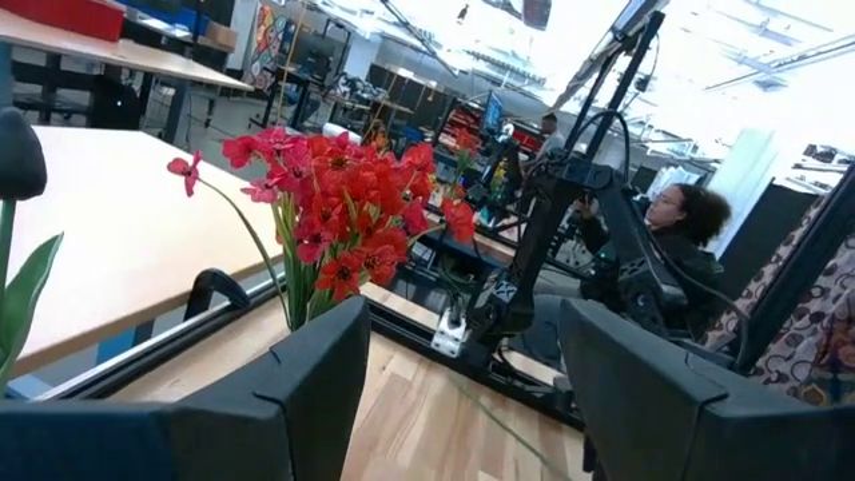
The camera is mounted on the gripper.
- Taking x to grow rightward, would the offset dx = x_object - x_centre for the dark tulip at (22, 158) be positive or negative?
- negative
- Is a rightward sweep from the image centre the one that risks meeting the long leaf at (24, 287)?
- no
